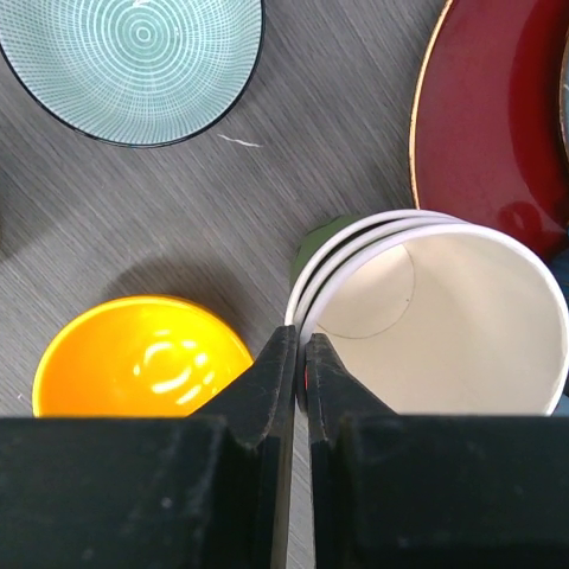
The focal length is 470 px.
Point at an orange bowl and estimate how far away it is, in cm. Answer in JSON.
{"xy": [136, 356], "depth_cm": 26.2}
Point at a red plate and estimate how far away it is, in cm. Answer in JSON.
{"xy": [487, 157], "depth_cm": 28.5}
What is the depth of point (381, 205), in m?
0.287
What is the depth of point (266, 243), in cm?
28.1
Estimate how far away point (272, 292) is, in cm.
28.9
